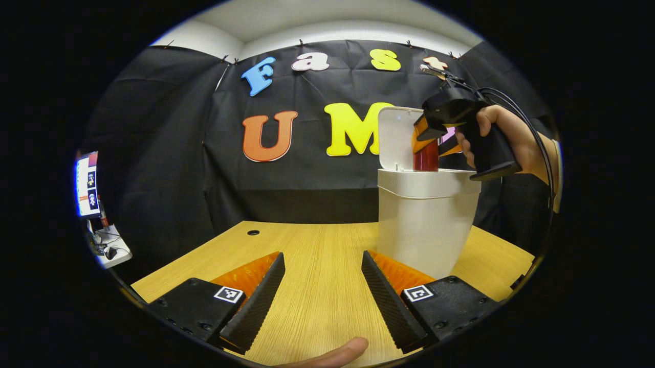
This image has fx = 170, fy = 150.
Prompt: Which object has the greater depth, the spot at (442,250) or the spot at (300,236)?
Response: The spot at (300,236)

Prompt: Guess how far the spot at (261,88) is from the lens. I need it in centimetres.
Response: About 67.4 centimeters

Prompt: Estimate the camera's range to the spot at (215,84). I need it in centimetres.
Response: About 61.4 centimeters

